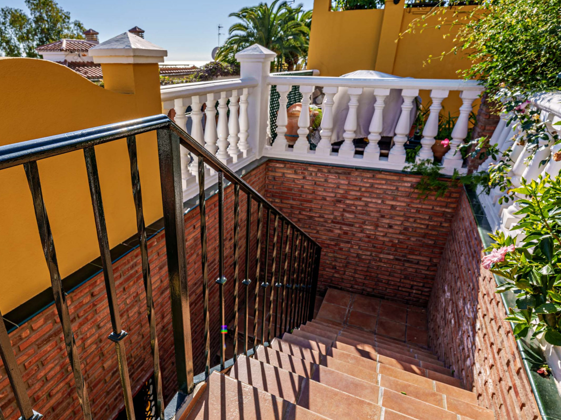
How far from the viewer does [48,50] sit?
52.8ft

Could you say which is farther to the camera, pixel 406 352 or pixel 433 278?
pixel 433 278

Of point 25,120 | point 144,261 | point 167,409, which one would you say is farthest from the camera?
point 25,120

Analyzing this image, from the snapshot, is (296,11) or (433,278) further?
(296,11)

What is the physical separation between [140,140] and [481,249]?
110 inches

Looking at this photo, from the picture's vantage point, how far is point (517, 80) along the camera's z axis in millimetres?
3339

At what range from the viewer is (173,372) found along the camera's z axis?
3665mm

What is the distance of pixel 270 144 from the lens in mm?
5186

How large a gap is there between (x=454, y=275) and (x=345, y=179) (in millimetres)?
1684

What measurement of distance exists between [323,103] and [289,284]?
2.24 meters

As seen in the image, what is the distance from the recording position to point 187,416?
1.40 metres

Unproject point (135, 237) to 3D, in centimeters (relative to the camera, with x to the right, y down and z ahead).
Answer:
(-117, 22, 285)

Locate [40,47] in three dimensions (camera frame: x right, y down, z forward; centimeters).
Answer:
(-1200, -809, 1730)

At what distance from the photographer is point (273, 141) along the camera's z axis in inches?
213

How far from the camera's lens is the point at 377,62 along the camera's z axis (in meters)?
9.10

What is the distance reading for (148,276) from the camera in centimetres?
111

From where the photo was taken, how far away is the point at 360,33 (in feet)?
30.2

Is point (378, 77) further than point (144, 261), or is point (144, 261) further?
point (378, 77)

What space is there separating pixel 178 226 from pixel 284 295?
285cm

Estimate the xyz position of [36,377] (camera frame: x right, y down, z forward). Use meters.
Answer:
(-1.49, 1.03, 2.04)

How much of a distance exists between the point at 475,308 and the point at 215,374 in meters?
2.20

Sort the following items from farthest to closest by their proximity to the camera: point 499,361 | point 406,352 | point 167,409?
point 406,352, point 499,361, point 167,409

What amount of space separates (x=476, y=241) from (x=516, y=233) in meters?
0.79
